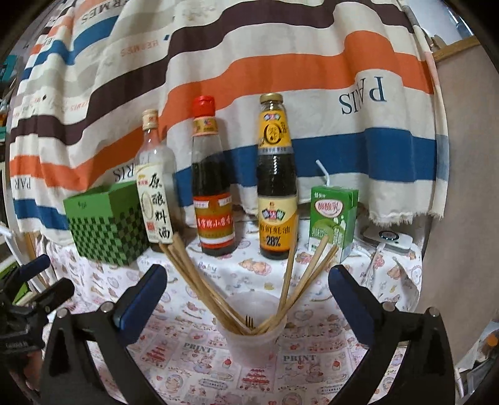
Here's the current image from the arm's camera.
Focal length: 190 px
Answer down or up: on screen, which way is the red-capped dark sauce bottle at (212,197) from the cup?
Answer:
Up
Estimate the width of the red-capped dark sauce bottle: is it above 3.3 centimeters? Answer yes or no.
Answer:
Yes
